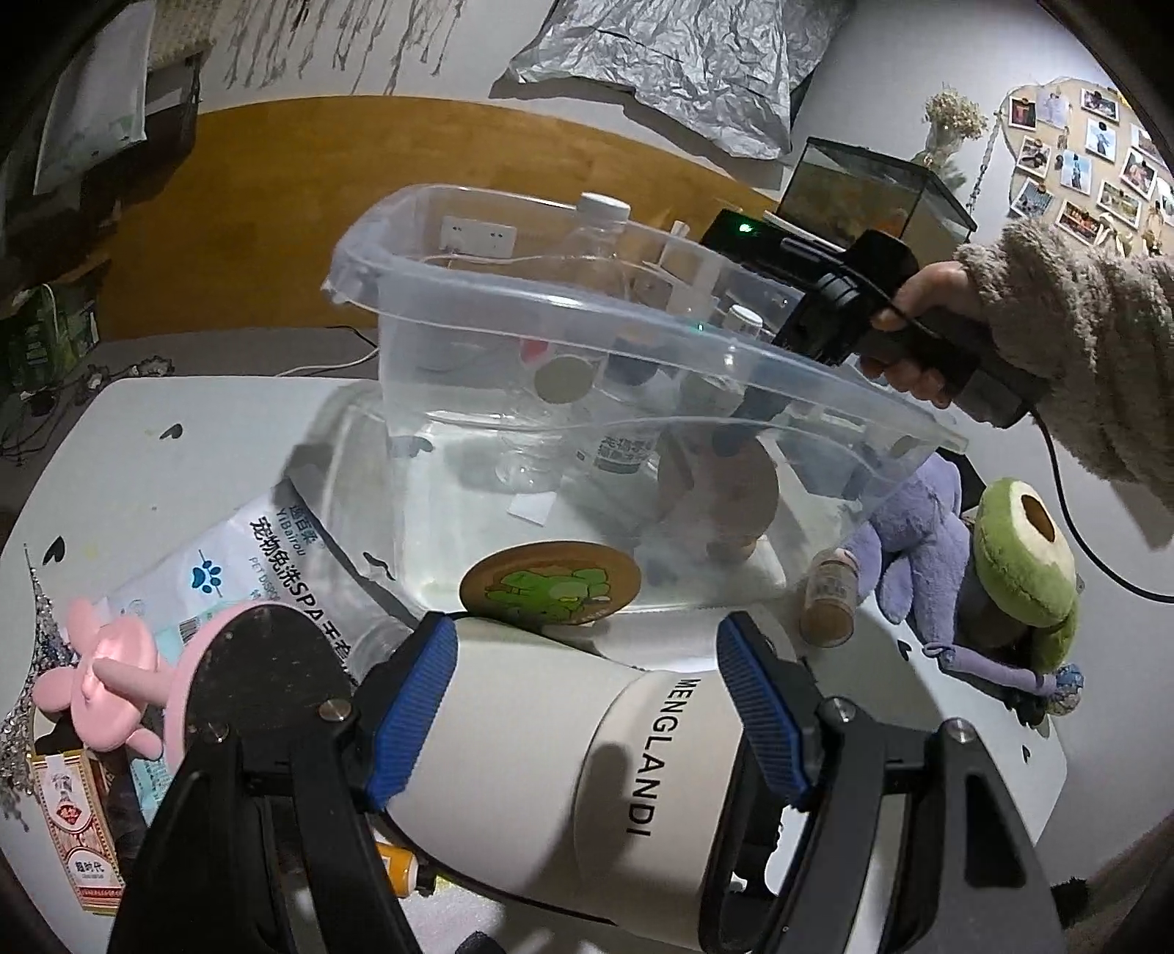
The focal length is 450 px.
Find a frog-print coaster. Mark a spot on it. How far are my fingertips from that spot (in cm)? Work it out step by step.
Where the fingertips would meet: at (582, 620), depth ≈ 13.1 cm
Frog-print coaster: at (550, 583), depth ≈ 22.3 cm
Forward = object depth − fingertip depth = 22.3 − 13.1 = 9.2 cm
Right of the fingertips ≈ -1.6 cm
Down from the fingertips ≈ 0.6 cm
Straight-line distance = √(forward² + right² + down²) = √(9.2² + (-1.6)² + 0.6²) = 9.4 cm
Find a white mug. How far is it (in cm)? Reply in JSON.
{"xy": [580, 763], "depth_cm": 15.3}
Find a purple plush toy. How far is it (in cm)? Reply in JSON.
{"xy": [917, 543], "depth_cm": 38.1}
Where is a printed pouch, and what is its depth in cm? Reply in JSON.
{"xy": [242, 565], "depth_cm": 21.5}
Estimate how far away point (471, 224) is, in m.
0.289
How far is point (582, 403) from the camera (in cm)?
15.7
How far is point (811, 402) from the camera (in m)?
0.155
